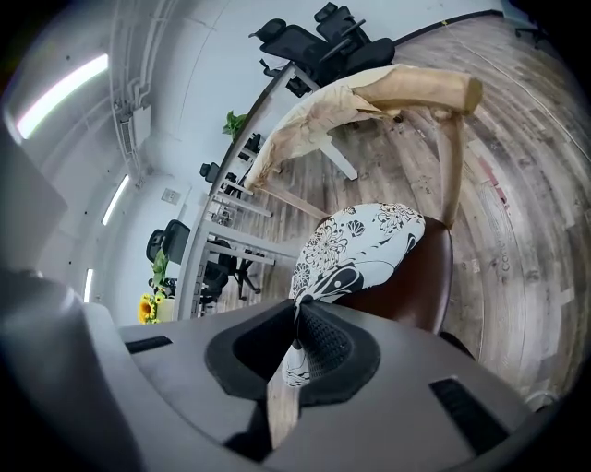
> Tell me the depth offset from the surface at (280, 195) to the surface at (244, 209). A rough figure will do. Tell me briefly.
Just about 2.4 metres.
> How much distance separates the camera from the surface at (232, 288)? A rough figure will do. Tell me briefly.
2.1 metres from the camera.
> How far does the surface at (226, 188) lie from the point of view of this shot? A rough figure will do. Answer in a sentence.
The depth is 3.0 metres.
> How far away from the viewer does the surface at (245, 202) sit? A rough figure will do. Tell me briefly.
1.5 metres.
